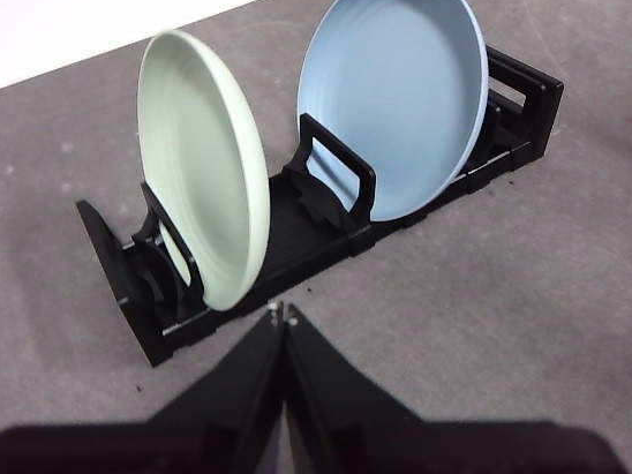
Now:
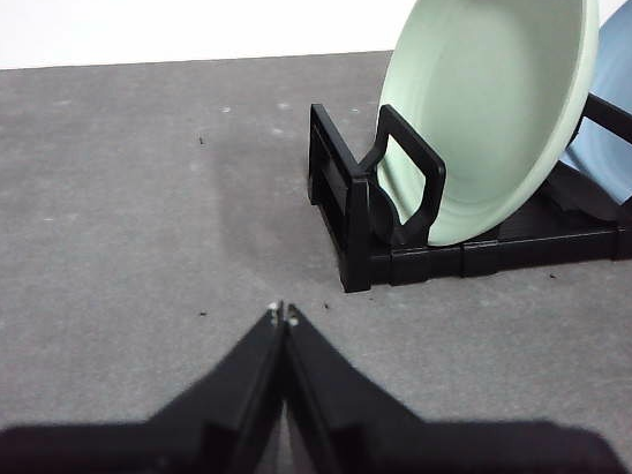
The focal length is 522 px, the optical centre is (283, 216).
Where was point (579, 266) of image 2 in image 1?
[329, 272]
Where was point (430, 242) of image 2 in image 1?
[210, 304]
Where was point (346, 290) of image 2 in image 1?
[153, 364]
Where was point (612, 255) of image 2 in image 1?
[351, 253]
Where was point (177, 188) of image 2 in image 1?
out of view
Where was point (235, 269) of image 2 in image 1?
[55, 377]
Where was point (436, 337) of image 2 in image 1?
hidden
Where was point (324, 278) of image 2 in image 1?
[134, 359]
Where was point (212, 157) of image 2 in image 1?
[8, 242]
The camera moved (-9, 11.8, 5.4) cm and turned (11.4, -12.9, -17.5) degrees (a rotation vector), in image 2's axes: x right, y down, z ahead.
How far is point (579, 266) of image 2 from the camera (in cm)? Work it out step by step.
Same point in image 1: (329, 272)
Lens distortion: small
Without the rotation = (329, 272) rotated by (-11.4, 12.9, 17.5) degrees = (417, 416)
Parallax in x = 417 - 579 = -162 px
Pixels from centre = 417 - 283 = 134 px
Depth = (focal length * move right - pixels from centre * move ahead) / parallax = (522 * (-9) - 134 * 5.4) / (-162) = (-4698 - 723.6) / (-162) = -5421.6 / (-162) = 33.5 cm
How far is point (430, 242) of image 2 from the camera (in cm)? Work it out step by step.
Same point in image 1: (210, 304)
Lens distortion: small
Without the rotation = (210, 304) rotated by (-11.4, 12.9, 17.5) degrees = (286, 403)
Parallax in y = 403 - 242 = 161 px
Pixels from centre = 403 - 216 = 187 px
Depth = (focal length * move down - pixels from centre * move ahead) / parallax = (522 * 11.8 - 187 * 5.4) / 161 = (6159.6 - 1009.8) / 161 = 5149.8 / 161 = 32.0 cm
